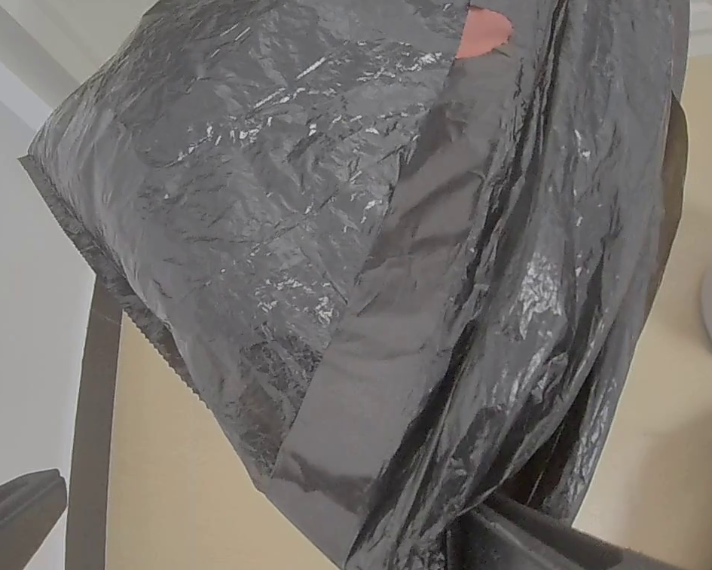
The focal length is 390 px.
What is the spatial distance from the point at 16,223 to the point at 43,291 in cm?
14.0

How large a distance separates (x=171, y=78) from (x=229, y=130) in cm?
5.8

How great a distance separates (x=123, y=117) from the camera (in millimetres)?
156

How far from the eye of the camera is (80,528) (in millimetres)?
488

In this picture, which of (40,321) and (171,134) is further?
(40,321)

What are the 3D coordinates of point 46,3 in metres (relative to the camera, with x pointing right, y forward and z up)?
(-0.393, 0.349, 0.404)

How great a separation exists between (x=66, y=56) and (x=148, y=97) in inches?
19.53

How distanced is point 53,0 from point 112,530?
2.901ft

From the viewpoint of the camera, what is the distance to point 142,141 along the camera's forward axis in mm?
144

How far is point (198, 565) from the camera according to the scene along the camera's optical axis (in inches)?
19.49

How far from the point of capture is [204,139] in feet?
0.437

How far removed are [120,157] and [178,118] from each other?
0.110 ft

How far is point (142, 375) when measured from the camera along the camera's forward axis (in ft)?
2.211

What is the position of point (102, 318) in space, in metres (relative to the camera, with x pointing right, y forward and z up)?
(-0.519, 0.690, -0.071)

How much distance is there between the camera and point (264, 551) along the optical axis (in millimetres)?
494

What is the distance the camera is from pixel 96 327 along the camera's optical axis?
2.176 feet

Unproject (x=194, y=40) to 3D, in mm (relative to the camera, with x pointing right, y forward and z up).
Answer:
(-72, 160, 121)

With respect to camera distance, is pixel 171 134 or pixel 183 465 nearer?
pixel 171 134

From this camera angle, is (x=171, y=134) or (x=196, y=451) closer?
(x=171, y=134)

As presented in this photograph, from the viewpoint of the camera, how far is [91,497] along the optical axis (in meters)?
0.532

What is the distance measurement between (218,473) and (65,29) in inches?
28.83
